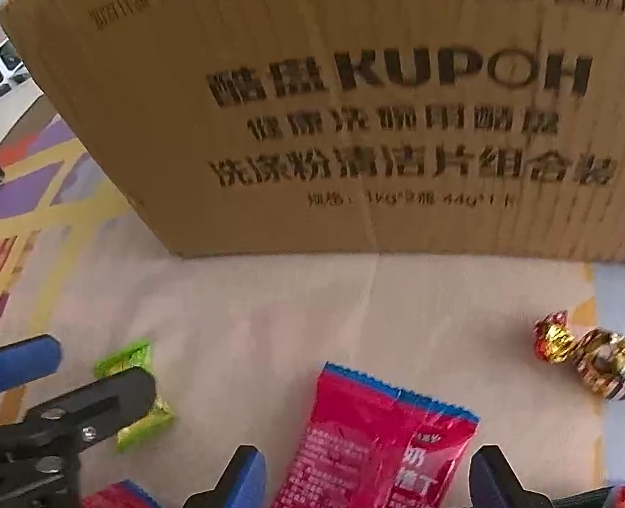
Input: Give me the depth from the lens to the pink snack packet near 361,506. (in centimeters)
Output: The distance between the lens and the pink snack packet near 361,506 is 10.6 centimeters.
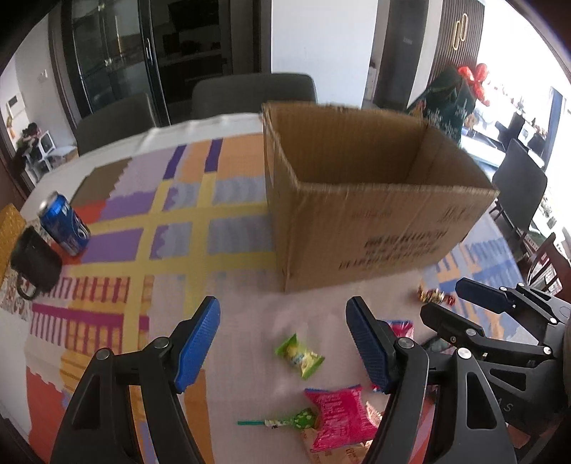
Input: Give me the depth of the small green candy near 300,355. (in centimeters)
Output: The distance between the lens and the small green candy near 300,355 is 18.8 centimeters.
